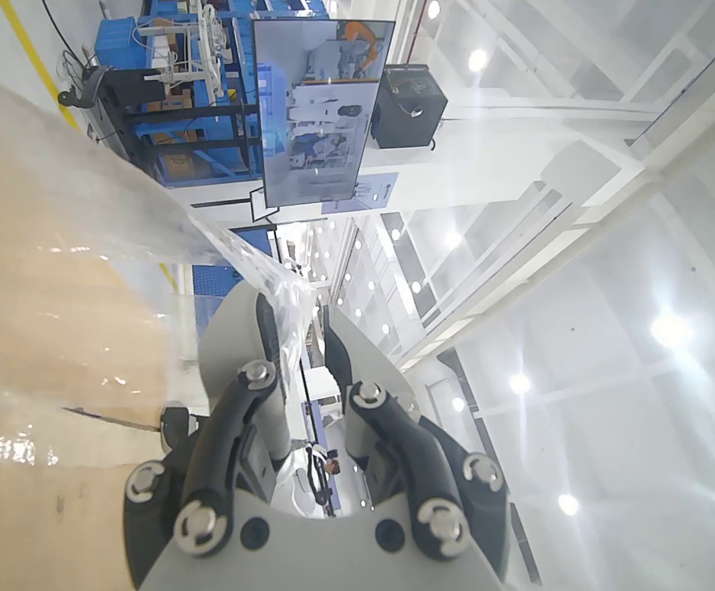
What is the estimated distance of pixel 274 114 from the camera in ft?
6.717

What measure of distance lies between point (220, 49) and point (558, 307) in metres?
5.230

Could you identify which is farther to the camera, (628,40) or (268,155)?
(628,40)

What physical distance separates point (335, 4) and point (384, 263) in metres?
4.296

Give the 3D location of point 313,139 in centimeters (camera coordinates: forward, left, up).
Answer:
(230.0, 31.9, 112.9)

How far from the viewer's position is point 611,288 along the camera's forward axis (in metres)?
4.284

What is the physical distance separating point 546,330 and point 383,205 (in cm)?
327.2

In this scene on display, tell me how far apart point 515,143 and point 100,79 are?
12.269 feet

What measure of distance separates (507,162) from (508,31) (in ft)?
5.977

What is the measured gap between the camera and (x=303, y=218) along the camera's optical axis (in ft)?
11.586

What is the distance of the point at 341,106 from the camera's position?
2139 mm

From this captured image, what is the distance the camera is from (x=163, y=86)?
1894mm

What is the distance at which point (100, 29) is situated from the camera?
1.992 meters

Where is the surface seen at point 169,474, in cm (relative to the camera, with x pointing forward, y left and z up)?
(6.4, 4.2, -4.0)

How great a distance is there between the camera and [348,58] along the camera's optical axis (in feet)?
6.155

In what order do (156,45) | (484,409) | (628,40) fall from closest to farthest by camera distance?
(156,45) → (628,40) → (484,409)

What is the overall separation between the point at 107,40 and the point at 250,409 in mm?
3090

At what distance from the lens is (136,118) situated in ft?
6.351

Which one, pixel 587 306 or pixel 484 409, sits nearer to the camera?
pixel 587 306

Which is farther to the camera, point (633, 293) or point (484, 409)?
point (484, 409)

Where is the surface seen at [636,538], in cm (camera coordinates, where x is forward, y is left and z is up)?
(344.5, -321.6, -275.3)

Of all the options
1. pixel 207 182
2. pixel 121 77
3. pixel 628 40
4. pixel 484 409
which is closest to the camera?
pixel 121 77

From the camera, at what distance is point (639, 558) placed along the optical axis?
336.4 cm
